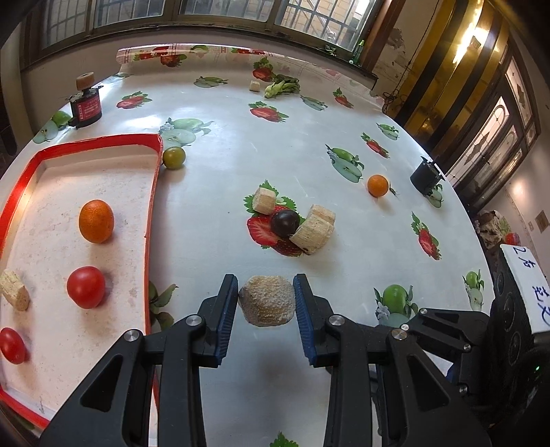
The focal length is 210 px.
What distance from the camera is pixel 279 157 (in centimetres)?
28.3

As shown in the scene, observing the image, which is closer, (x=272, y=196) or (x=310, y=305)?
(x=310, y=305)

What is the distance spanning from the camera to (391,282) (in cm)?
21.1

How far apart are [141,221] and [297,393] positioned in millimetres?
201

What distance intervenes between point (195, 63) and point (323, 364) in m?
0.649

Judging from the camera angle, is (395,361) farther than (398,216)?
No

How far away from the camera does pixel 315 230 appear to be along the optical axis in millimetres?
184

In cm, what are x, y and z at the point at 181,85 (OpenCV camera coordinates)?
(-18.6, -31.4, 37.4)

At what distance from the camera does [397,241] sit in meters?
0.253

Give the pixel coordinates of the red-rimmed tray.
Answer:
(156, 179)

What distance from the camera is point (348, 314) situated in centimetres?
17.6

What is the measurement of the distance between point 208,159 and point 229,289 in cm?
18.9

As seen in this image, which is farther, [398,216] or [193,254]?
[398,216]

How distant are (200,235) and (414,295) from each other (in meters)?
0.261

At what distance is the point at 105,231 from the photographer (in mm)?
139

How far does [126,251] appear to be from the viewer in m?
0.154

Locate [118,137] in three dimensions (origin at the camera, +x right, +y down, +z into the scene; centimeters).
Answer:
(-17.4, -10.6, 19.4)

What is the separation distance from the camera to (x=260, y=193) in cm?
20.4

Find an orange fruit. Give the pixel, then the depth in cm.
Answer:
(96, 221), 13.0 cm
